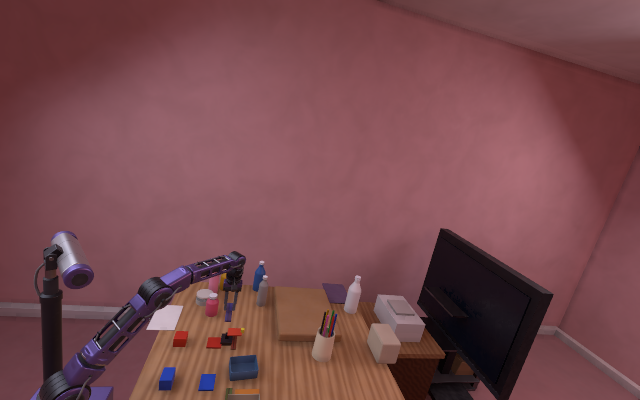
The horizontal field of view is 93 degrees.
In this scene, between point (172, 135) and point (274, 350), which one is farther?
point (172, 135)

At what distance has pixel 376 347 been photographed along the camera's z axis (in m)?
1.729

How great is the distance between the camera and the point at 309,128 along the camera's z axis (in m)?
2.586

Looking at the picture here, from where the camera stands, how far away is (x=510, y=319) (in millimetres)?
2029

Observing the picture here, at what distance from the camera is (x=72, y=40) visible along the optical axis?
6.887ft

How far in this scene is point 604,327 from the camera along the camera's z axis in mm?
3437

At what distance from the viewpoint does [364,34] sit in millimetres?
2464

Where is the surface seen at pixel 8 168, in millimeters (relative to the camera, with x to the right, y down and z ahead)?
(-2301, -233, 2234)

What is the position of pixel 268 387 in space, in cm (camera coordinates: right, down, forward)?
(-24.2, 88.2, 142.2)

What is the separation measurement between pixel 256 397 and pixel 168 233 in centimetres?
176.1

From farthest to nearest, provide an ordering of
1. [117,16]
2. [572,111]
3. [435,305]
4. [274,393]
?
[572,111]
[435,305]
[117,16]
[274,393]

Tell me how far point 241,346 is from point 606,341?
4.131 metres

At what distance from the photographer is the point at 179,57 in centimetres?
225.3

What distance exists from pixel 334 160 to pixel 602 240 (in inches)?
134.72

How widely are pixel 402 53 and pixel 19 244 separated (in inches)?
136.55

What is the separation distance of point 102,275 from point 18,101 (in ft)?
4.723

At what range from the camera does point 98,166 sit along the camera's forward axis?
2.348m

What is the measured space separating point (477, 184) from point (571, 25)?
4.701 ft

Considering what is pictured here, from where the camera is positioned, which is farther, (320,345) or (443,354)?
(443,354)

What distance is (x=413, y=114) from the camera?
8.969 ft

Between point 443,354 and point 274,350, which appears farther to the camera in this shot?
point 443,354

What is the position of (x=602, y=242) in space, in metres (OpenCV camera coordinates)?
(3.332, 0.501, 3.568)

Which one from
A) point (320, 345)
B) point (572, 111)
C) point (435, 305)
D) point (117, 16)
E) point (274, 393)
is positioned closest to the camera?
point (274, 393)
